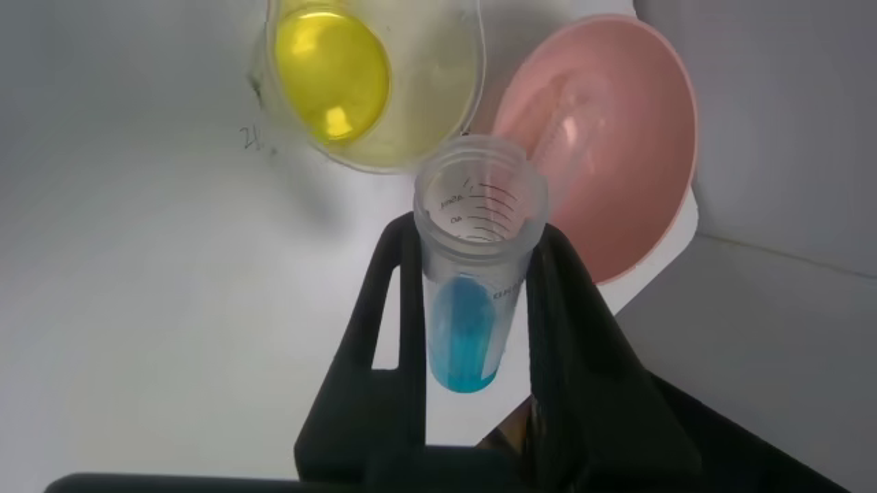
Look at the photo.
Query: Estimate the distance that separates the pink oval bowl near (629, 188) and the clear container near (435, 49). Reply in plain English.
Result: Best guess: 15.8 centimetres.
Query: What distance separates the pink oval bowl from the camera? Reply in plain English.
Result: 30.3 centimetres or so.
